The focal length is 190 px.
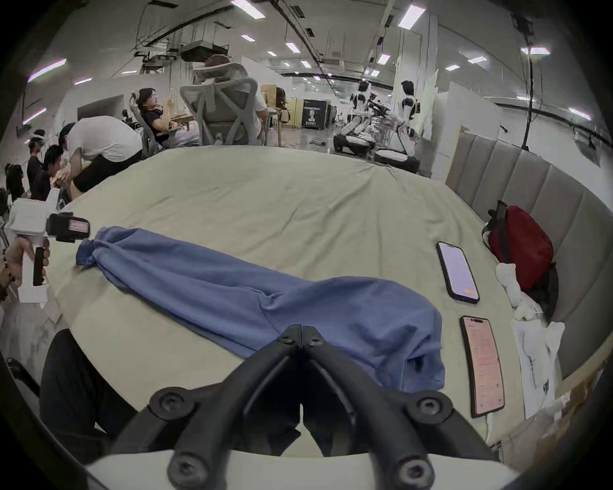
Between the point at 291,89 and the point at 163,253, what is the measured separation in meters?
7.69

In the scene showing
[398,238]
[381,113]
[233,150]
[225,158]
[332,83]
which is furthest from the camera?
[332,83]

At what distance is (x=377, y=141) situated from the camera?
328.7 cm

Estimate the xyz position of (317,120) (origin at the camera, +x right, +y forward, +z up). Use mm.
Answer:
(410, 5738, 4489)

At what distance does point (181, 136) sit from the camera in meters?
1.29

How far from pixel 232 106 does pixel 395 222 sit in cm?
112.6

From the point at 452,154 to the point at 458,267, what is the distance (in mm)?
2913

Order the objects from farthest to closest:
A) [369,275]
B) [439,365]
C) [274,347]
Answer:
[369,275] > [439,365] > [274,347]

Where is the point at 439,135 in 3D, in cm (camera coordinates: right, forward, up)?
(201.4, 203.3, 166.0)

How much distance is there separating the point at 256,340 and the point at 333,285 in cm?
10.4

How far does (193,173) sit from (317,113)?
6778 mm

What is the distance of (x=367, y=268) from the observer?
29.3 cm

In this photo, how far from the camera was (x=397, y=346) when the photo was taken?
0.17 meters

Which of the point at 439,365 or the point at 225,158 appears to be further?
the point at 225,158

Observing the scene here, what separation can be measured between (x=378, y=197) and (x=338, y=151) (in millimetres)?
3289

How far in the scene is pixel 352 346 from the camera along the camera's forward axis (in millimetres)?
170

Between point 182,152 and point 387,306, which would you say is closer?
point 387,306

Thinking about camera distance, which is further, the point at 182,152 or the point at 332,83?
the point at 332,83

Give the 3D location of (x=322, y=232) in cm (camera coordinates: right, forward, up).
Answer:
(3.0, 35.6, 2.4)

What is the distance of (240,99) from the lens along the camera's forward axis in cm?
84.4

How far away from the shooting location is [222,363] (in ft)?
0.53

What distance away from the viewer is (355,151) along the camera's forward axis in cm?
318.6

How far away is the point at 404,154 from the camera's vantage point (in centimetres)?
237.8
